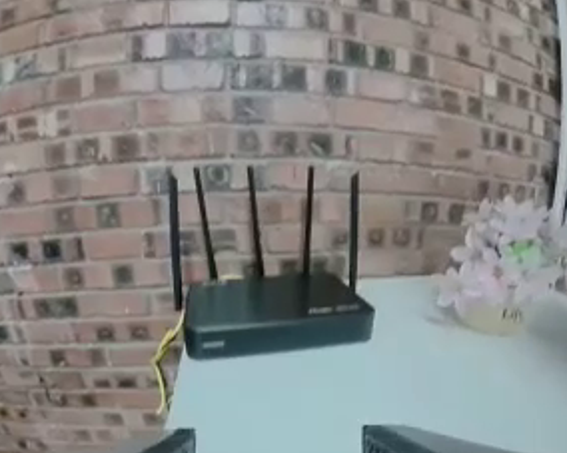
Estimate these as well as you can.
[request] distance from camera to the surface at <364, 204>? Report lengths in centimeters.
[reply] 61.0cm.
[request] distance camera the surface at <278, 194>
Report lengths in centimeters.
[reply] 57.7cm.
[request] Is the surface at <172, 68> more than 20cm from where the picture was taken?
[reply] Yes.
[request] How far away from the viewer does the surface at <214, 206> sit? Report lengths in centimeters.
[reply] 55.9cm.
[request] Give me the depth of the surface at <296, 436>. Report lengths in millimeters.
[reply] 218mm.
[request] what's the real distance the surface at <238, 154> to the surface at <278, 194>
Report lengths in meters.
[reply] 0.104m.
